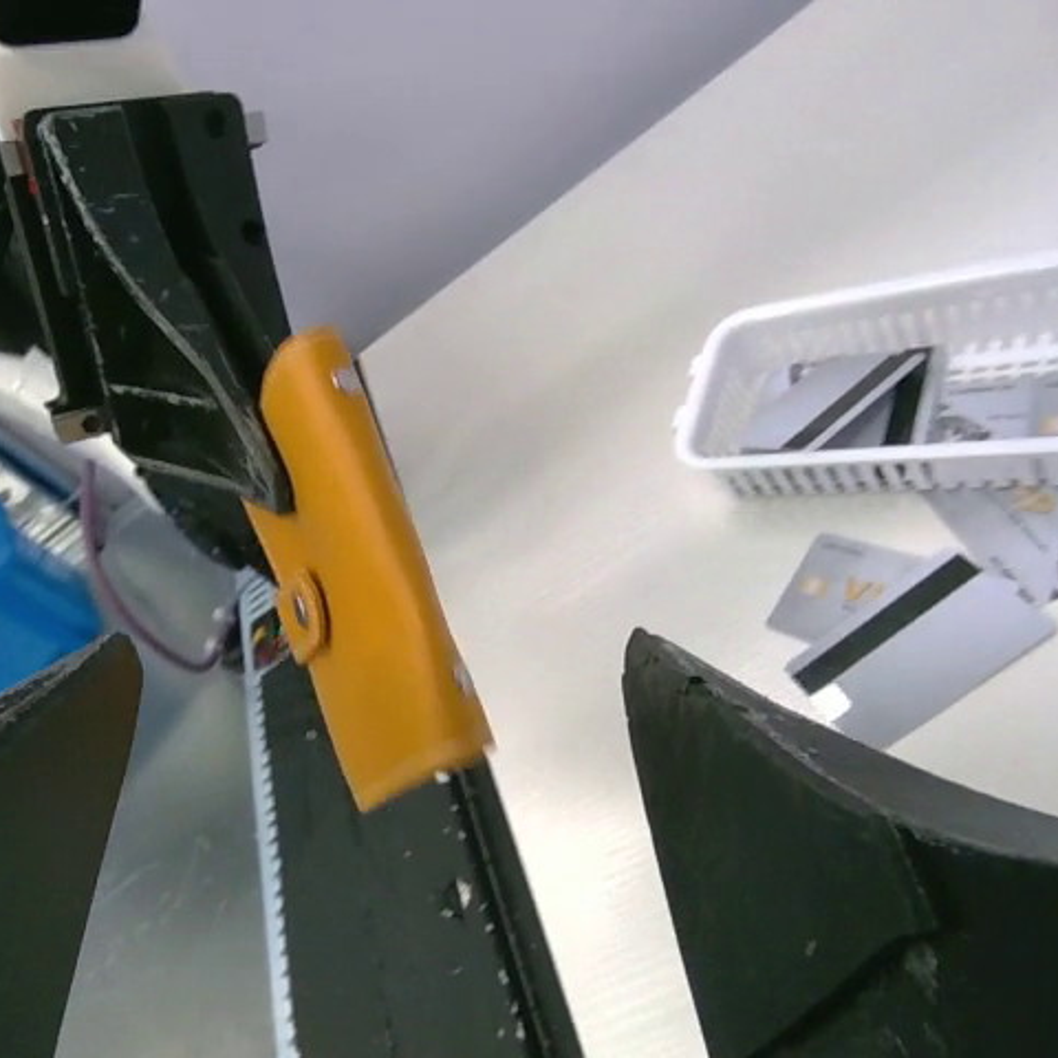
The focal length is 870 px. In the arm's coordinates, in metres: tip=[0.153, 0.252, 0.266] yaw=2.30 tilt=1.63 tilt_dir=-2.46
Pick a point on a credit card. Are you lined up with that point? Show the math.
Credit card: pixel (1043, 538)
Where the gripper would land, going straight down: (803, 1011)
Error right in the picture: about 0.145 m
Error up in the picture: about 0.147 m
Picture right, in the arm's axes = (cos(yaw), sin(yaw)) = (cos(2.30), sin(2.30)) = (-0.666, 0.746)
Picture up, in the arm's axes = (-sin(yaw), cos(yaw)) = (-0.746, -0.666)
Move = error right * picture right + error up * picture up = 0.145 * (-0.666, 0.746) + 0.147 * (-0.746, -0.666) = (-0.206, 0.010) m
Target = tip + move = (0.153, 0.252) + (-0.206, 0.010) = (-0.053, 0.262) m
Distance to move = sqrt((-0.206)^2 + 0.010^2) = 0.206 m
Lined up (within 0.02 m)? 0.206 >= 0.02, so no
